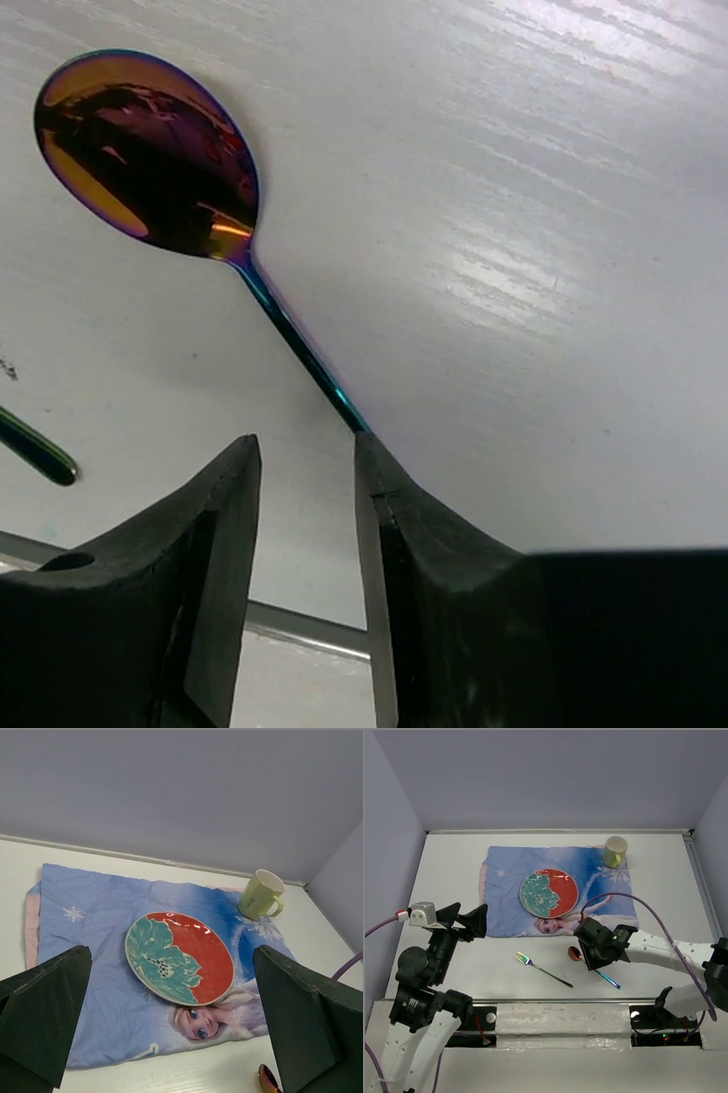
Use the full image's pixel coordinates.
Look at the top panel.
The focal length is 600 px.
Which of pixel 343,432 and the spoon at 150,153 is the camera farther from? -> pixel 343,432
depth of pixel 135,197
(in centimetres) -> 13.7 centimetres
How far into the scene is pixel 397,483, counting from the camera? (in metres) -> 0.108 metres
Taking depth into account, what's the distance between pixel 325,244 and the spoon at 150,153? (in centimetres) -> 4.7 centimetres
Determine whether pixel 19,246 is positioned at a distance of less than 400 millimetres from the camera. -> yes
